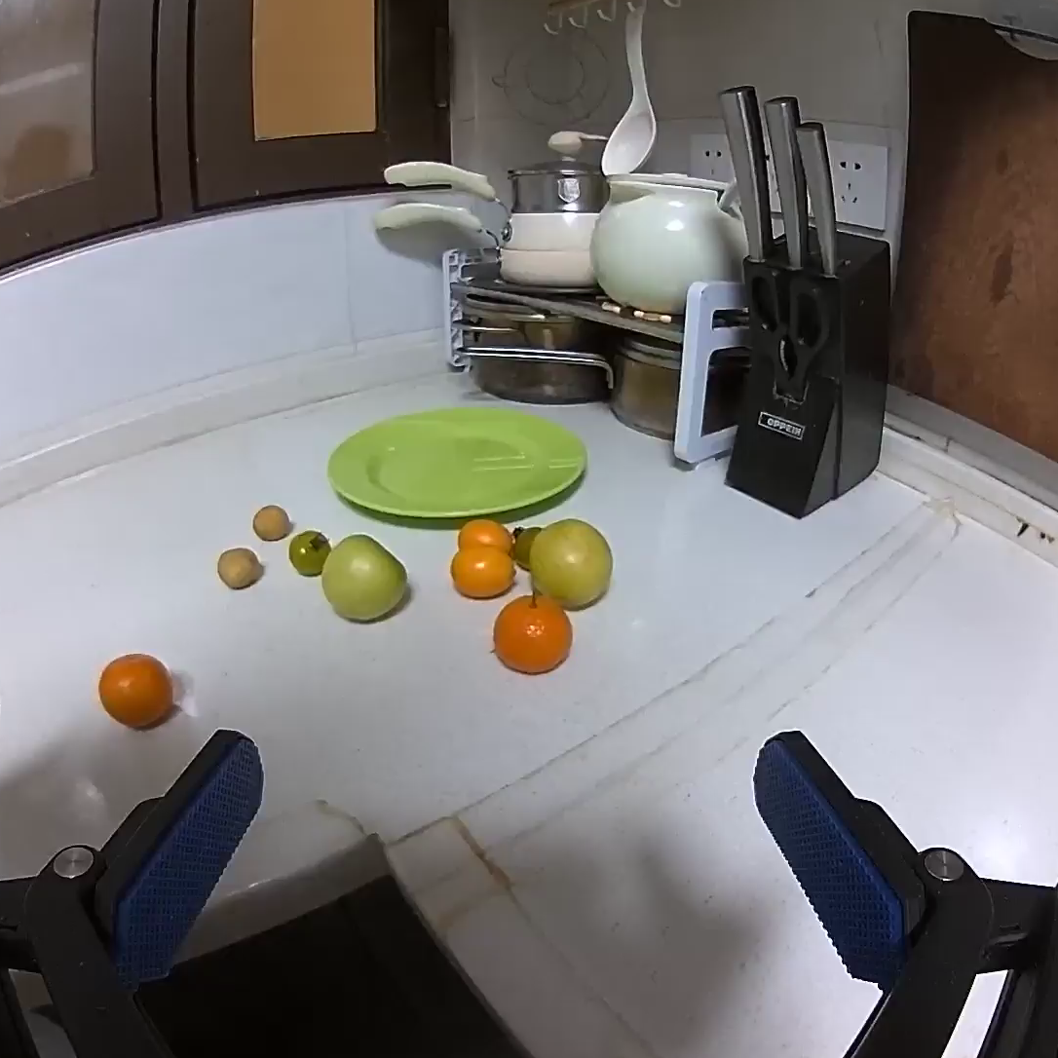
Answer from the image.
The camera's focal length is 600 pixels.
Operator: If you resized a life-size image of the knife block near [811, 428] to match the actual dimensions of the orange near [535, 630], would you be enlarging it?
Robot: No
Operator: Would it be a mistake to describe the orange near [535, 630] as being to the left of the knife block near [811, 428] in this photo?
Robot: No
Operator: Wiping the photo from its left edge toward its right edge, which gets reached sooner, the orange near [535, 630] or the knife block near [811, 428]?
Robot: The orange
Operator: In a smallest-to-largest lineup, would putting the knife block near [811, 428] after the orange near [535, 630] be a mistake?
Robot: No
